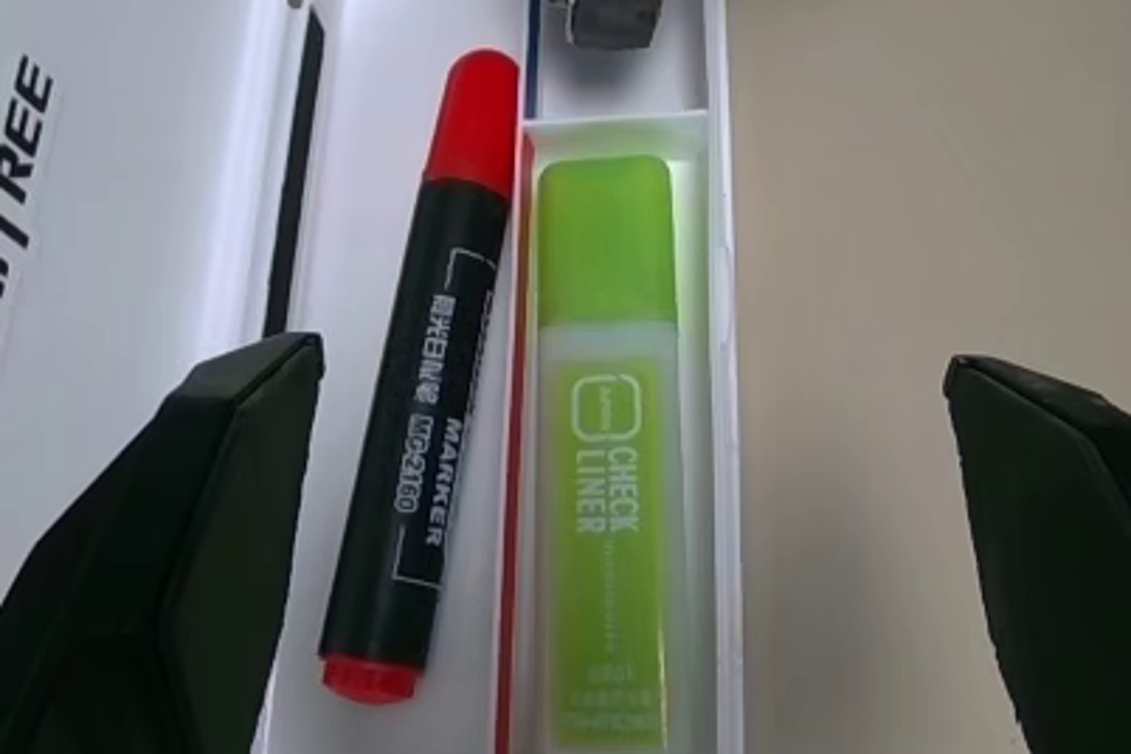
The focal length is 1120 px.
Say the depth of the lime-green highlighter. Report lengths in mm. 201
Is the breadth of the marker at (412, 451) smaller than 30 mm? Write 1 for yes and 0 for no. 1
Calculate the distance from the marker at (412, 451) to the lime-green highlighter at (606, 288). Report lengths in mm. 45
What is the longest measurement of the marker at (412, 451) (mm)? 126
